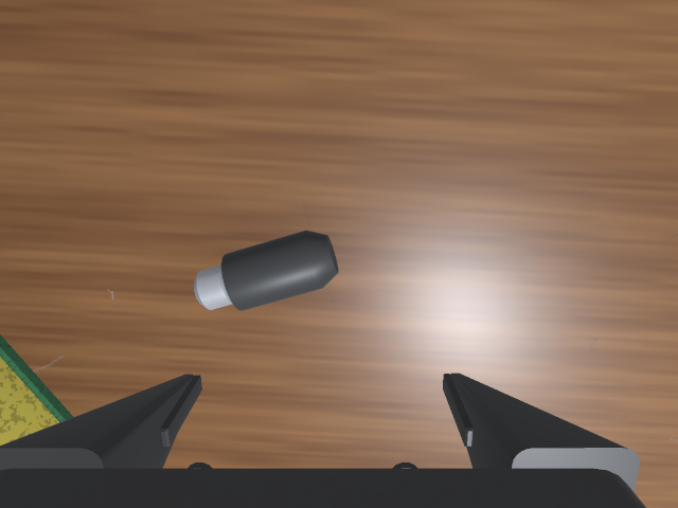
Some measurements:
### Looking at this photo, what's the depth of the plug located at (268, 272)?
About 15.1 cm

### Tell me the distance from the viewpoint to point (608, 414).
About 19.1 cm

### what is distance of point (5, 87) to the camera
About 15.6 cm

### What's the depth to point (605, 403)?
About 19.0 cm

### I'd like the distance from the camera to point (181, 295).
About 17.8 cm

### What's the depth to point (635, 431)?
About 19.3 cm

### How far away from the viewer does point (382, 331) sit?
About 18.1 cm

